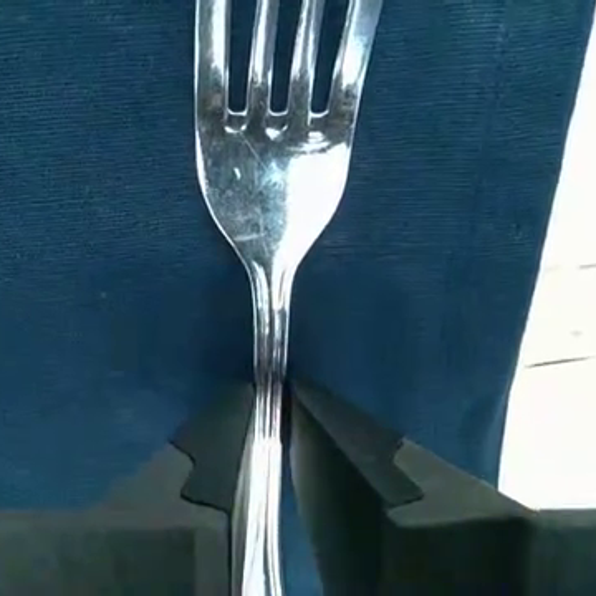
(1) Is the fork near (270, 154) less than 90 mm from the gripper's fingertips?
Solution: yes
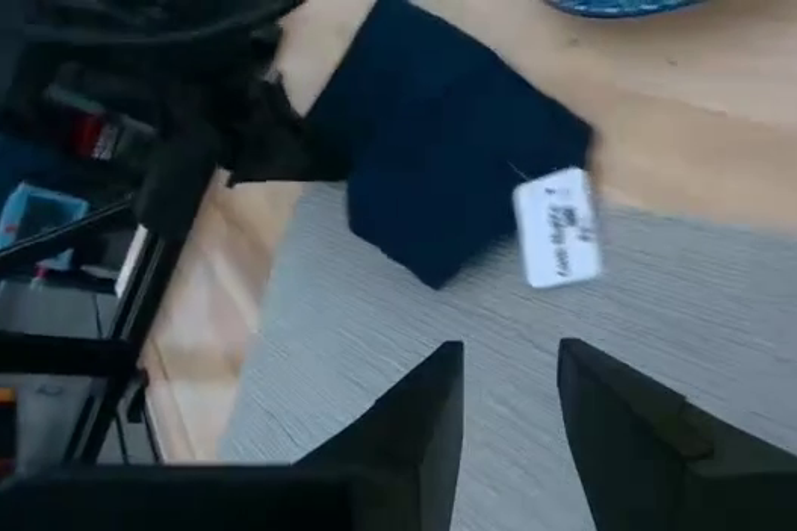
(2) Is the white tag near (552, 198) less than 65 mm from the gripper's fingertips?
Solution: no
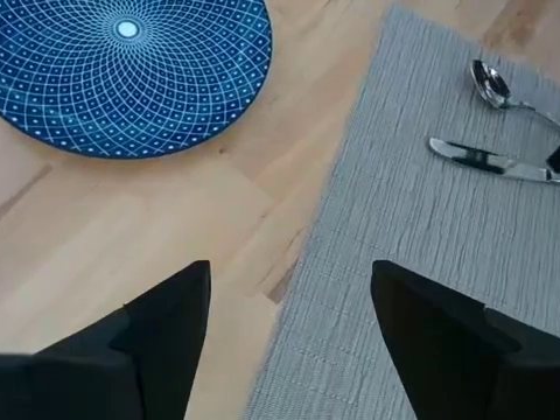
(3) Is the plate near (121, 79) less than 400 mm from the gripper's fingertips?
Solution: yes
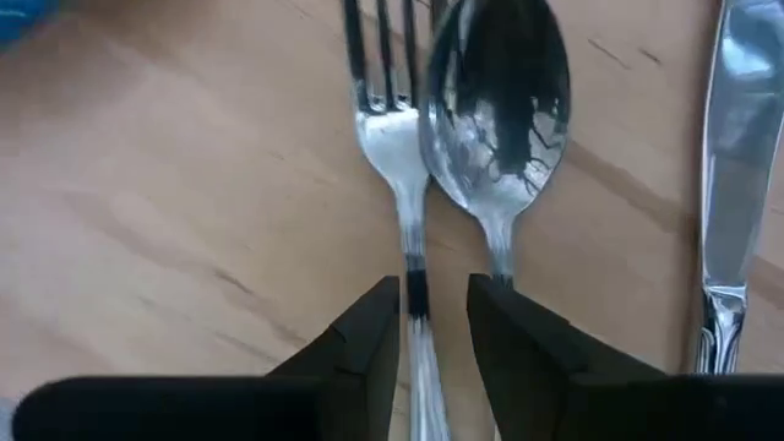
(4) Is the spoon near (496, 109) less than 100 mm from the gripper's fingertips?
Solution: yes
